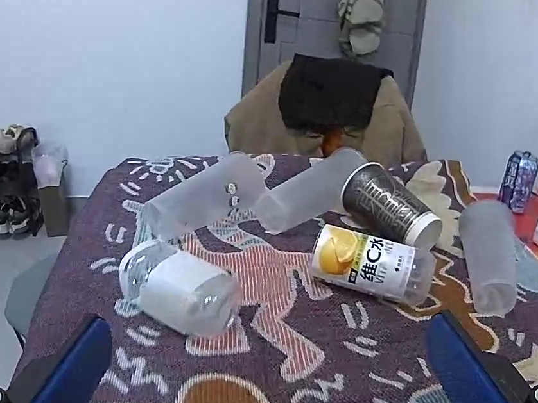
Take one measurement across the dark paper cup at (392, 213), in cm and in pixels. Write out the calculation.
Actual size ≈ 15.1 cm
Opposite edges: (349, 176), (431, 247)
Size in pixels = √((431 − 349)² + (247 − 176)²) = 108 px
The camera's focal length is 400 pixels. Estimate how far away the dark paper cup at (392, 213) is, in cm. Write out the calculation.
Distance = focal length × actual size / size in pixels = 400 × 15.1 / 108 = 55.9 cm
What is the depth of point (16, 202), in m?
1.678
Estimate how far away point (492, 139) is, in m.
1.366
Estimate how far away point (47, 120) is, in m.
1.718
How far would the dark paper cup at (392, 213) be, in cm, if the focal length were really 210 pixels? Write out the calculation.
Distance = focal length × actual size / size in pixels = 210 × 15.1 / 108 = 29.4 cm
